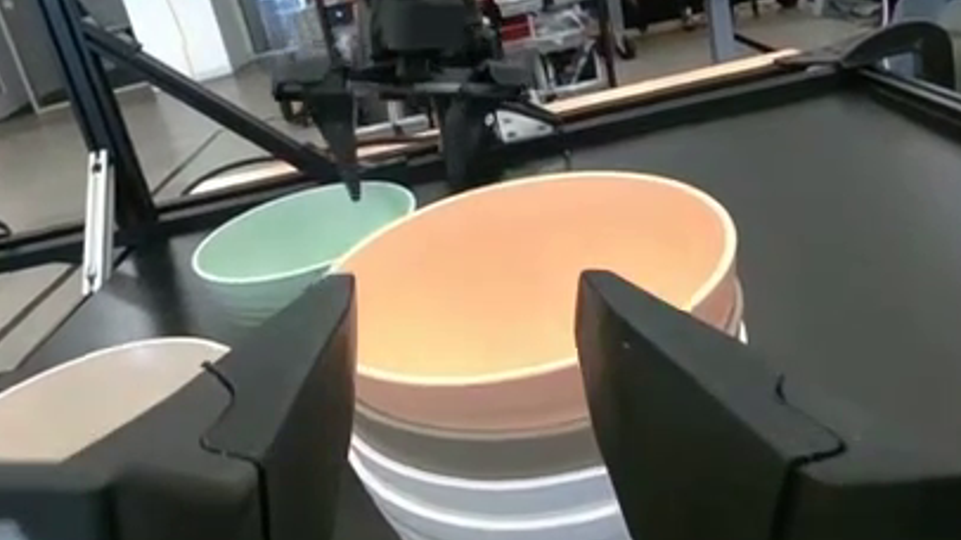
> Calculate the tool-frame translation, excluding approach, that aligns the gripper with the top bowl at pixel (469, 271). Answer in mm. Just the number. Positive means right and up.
[25, -110]
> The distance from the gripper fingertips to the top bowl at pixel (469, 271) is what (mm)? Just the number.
242
